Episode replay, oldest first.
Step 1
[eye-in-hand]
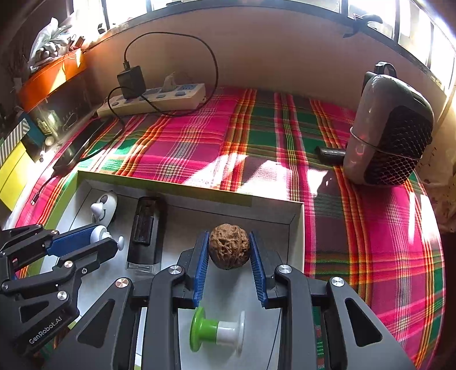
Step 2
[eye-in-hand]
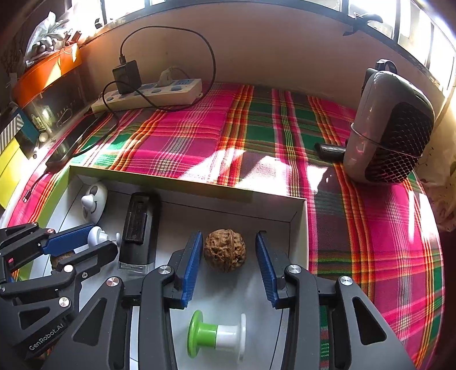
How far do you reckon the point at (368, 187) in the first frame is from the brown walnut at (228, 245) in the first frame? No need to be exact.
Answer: 7 inches.
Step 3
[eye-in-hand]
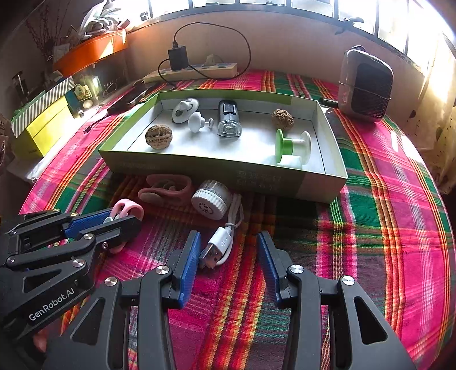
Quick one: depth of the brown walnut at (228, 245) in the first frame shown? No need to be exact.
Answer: 4 inches.
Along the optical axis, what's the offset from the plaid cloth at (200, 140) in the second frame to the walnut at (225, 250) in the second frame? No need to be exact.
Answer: -4 inches.
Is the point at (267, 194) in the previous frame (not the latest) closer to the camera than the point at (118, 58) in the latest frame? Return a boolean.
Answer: True
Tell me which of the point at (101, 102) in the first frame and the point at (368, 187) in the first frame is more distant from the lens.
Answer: The point at (101, 102) in the first frame.
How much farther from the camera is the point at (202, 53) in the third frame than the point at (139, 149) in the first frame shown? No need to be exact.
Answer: 8 inches.
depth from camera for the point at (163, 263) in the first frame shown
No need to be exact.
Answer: 5 inches.
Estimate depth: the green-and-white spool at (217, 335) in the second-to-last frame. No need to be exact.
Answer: 3 inches.
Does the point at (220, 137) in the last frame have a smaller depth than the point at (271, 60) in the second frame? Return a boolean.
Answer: True
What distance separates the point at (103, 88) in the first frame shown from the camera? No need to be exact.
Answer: 15 inches.
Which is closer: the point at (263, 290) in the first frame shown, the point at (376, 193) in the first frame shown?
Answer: The point at (263, 290) in the first frame shown.
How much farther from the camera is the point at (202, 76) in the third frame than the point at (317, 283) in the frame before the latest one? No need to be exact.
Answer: 12 inches.
